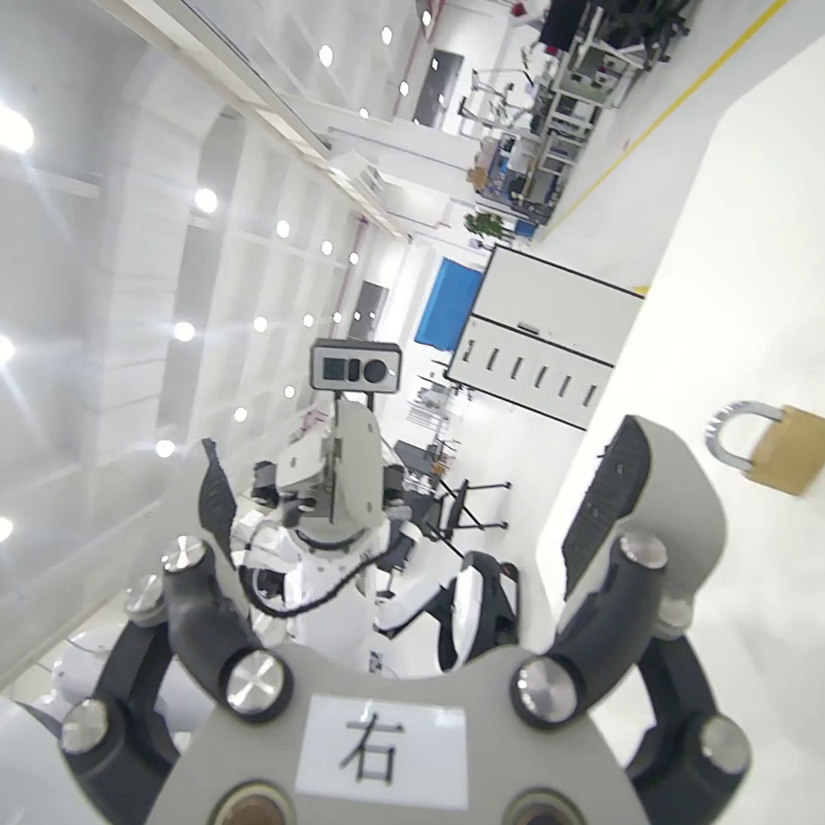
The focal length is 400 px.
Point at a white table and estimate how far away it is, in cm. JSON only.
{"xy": [803, 248], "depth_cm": 25.4}
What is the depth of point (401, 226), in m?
6.116
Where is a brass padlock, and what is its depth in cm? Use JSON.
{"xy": [794, 451], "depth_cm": 19.9}
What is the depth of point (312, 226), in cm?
526.3
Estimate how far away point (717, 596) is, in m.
0.243
